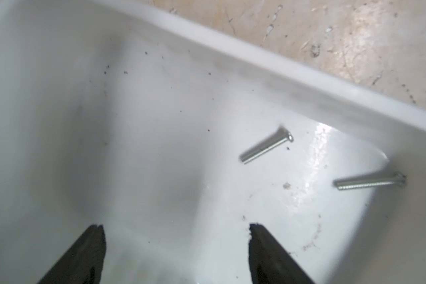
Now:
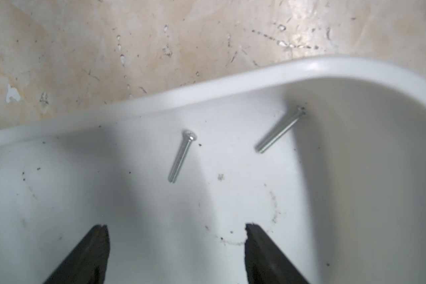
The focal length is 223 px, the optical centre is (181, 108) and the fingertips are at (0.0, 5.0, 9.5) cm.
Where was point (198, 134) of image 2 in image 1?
[295, 139]
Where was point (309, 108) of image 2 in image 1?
[408, 180]
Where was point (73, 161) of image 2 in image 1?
[165, 88]
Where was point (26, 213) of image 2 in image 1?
[87, 102]
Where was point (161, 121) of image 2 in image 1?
[267, 106]
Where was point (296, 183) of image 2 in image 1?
[346, 231]
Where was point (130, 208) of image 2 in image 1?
[188, 160]
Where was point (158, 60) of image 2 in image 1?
[301, 52]
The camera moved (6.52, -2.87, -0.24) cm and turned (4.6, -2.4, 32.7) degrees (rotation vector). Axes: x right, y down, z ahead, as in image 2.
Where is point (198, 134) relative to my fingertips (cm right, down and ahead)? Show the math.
In image 1: (295, 139)
Lens distortion: small
Corrected for the turn = (295, 139) rotated by (-4.6, 2.4, -32.7) degrees = (311, 86)
Disparity in x = 311 - 198 = 113 px
Pixels from centre = 311 - 181 = 130 px
Depth = (focal length * move right - pixels from centre * move ahead) / disparity = (223 * 6.52 - 130 * (-0.24)) / 113 = (1453.96 - (-31.2)) / 113 = 1485.16 / 113 = 13.1 cm
Right of the camera = (x - centre x) * depth / focal length = (198 - 181) * 13.1 / 223 = 1.0 cm
Down from the camera = (y - centre y) * depth / focal length = (134 - 108) * 13.1 / 223 = 1.5 cm
Offset = (right, down, depth) - fingertips = (1.0, 1.5, 13.1) - (0.0, 5.0, 9.5) = (1.0, -3.5, 3.6) cm
Between the fingers? no
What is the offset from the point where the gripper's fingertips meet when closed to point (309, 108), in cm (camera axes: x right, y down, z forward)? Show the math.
In image 1: (408, 180)
Lens distortion: small
Corrected for the turn = (408, 180) rotated by (-4.6, 2.4, -32.7) degrees = (437, 57)
Disparity in x = 437 - 309 = 128 px
Pixels from centre = 437 - 181 = 256 px
Depth = (focal length * move right - pixels from centre * move ahead) / disparity = (223 * 6.52 - 256 * (-0.24)) / 128 = (1453.96 - (-61.44)) / 128 = 1515.4 / 128 = 11.8 cm
Right of the camera = (x - centre x) * depth / focal length = (309 - 181) * 11.8 / 223 = 6.8 cm
Down from the camera = (y - centre y) * depth / focal length = (108 - 108) * 11.8 / 223 = 0.0 cm
Offset = (right, down, depth) - fingertips = (6.8, 0.0, 11.8) - (0.0, 5.0, 9.5) = (6.8, -5.0, 2.3) cm
Between the fingers? no
